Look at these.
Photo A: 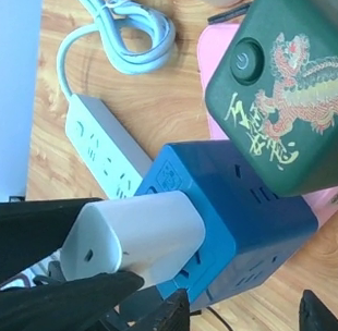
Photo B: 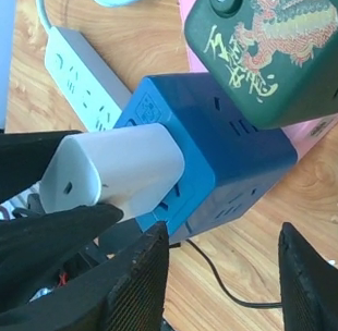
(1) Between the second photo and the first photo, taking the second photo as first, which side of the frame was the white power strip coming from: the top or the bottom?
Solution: The top
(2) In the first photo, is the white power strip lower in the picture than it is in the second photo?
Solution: Yes
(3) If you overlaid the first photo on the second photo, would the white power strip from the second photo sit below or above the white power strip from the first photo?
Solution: Above
